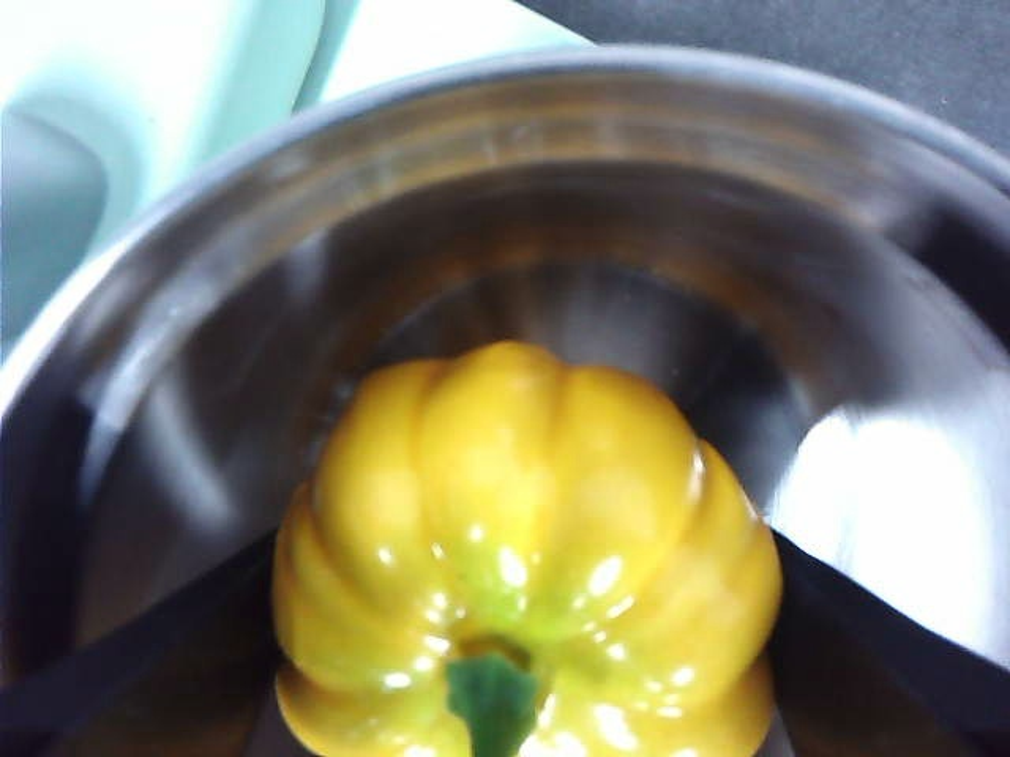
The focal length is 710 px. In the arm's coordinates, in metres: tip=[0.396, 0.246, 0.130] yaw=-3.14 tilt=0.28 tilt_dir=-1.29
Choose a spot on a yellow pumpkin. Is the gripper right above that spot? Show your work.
Yellow pumpkin: pixel (521, 505)
Spot straight below the gripper: (523, 547)
Offset right in the picture: about 0.002 m
Offset up in the picture: about 0.019 m
Picture right, in the arm's axes = (cos(yaw), sin(yaw)) = (cos(-3.14), sin(-3.14)) = (-1.000, -0.002)
Picture up, in the arm's axes = (-sin(yaw), cos(yaw)) = (0.002, -1.000)
Move = offset right * picture right + offset up * picture up = 0.002 * (-1.000, -0.002) + 0.019 * (0.002, -1.000) = (-0.002, -0.019) m
Target = tip + move = (0.396, 0.246) + (-0.002, -0.019) = (0.394, 0.227) m
Length of the move = sqrt((-0.002)^2 + (-0.019)^2) = 0.019 m
Lined up (within 0.02 m)? 0.019 < 0.02, so yes
